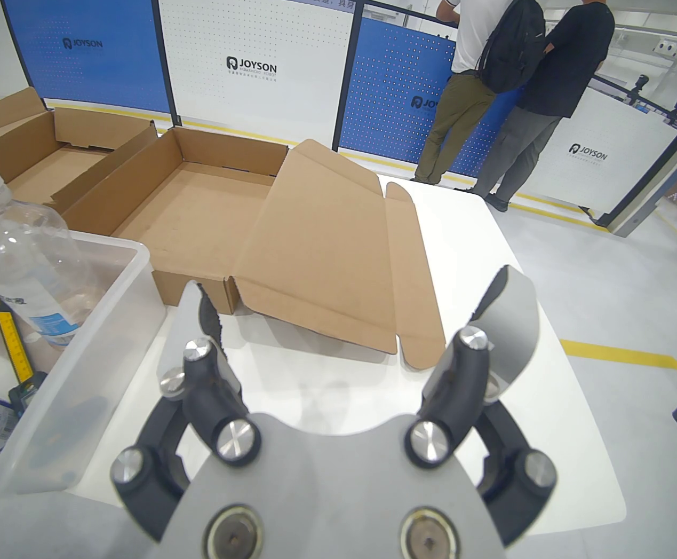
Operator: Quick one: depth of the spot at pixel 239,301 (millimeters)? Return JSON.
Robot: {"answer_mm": 310}
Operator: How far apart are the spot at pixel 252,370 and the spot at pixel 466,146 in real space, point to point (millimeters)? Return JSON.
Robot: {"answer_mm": 2620}
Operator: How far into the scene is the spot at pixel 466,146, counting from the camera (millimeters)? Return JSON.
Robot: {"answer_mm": 2196}
